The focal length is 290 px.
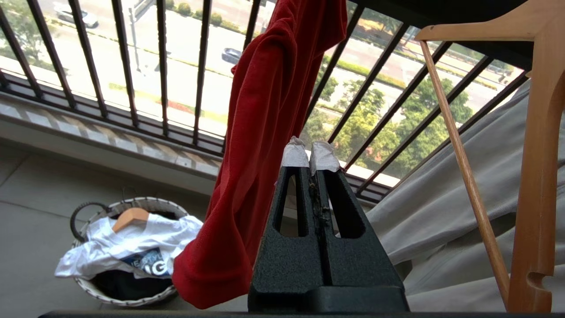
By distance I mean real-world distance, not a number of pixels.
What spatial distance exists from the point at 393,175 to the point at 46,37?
4.461 feet

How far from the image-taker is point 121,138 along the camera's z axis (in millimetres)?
1161

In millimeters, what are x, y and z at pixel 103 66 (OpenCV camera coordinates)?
(-656, -333, 1024)

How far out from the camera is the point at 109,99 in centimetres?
116.0

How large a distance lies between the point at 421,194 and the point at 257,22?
2.006ft

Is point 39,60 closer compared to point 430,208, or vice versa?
point 430,208

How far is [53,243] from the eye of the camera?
3.634 feet

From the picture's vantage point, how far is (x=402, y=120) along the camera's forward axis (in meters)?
0.975

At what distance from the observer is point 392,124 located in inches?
39.09

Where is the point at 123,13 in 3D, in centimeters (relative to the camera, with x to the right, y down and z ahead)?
(-47.6, -42.9, 83.4)

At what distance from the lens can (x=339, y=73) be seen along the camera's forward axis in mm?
883

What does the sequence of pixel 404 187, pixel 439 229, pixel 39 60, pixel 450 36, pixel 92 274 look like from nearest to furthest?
pixel 450 36
pixel 439 229
pixel 404 187
pixel 92 274
pixel 39 60

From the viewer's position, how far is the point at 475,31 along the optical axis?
306 millimetres

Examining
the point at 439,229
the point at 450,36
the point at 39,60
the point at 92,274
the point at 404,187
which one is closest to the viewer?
the point at 450,36

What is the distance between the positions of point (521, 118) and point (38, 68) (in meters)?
1.498

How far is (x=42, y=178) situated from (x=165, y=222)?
2.442ft

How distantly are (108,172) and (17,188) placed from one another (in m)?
0.336

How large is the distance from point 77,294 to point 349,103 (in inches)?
46.68

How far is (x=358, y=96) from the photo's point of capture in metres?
0.908

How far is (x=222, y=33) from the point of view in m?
0.838

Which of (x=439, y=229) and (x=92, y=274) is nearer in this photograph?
(x=439, y=229)

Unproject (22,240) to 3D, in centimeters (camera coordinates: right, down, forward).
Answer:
(-100.9, 31.0, 108.8)

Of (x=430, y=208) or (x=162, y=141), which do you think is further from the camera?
(x=162, y=141)
